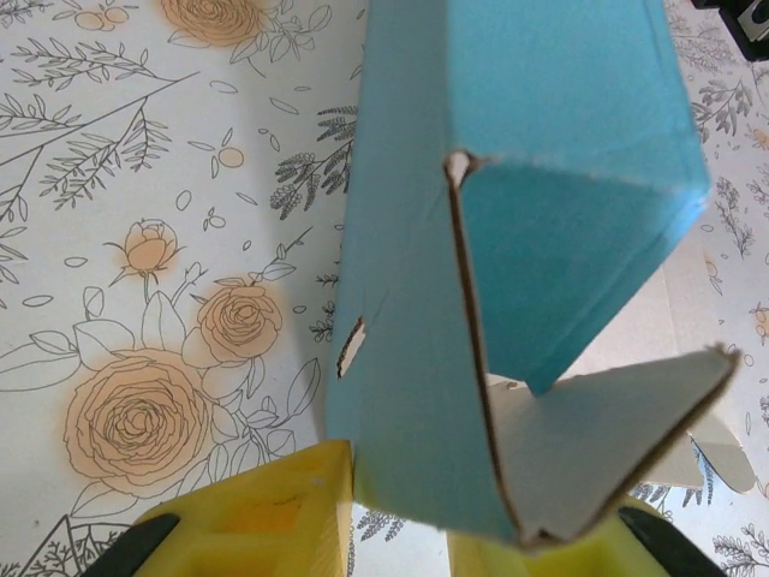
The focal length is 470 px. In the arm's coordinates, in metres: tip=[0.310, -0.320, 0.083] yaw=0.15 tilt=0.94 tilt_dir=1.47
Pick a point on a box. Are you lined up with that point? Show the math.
Box: at (529, 144)
Spot straight below the gripper: (332, 479)
Offset right in the picture ≈ -0.003 m
Offset up in the picture ≈ 0.030 m
Picture right, in the arm's axes = (cos(yaw), sin(yaw)) = (cos(0.15), sin(0.15)) = (0.989, 0.149)
Picture up, in the arm's axes = (-sin(yaw), cos(yaw)) = (-0.149, 0.989)
Move = offset right × picture right + offset up × picture up = -0.003 × (0.989, 0.149) + 0.030 × (-0.149, 0.989) = (-0.007, 0.029) m
Target = tip + move = (0.310, -0.320) + (-0.007, 0.029) = (0.303, -0.291) m
Distance to move = √((-0.007)² + 0.029²) = 0.030 m
Lined up (within 0.02 m)? 0.030 ≥ 0.02, so no
